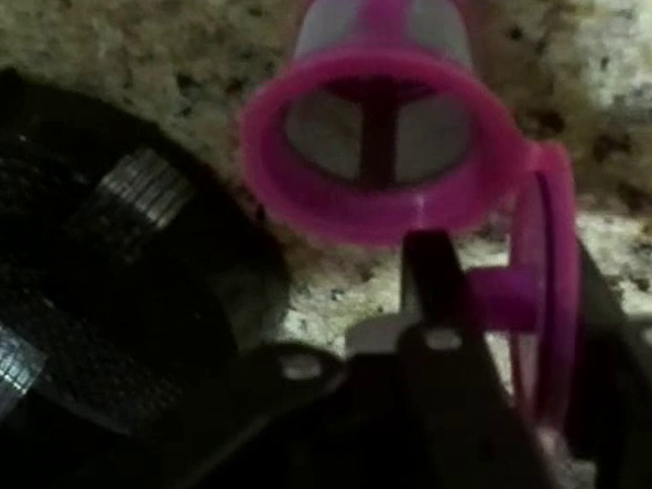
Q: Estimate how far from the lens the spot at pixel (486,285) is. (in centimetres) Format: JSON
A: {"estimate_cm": 15.2}
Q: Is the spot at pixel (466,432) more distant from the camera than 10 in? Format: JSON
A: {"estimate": false}
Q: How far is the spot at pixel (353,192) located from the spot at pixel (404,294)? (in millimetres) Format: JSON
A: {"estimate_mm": 39}
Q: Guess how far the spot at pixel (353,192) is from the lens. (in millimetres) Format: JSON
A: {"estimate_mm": 191}
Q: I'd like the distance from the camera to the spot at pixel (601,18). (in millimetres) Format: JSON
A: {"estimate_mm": 198}
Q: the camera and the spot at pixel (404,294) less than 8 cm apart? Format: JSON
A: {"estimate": false}
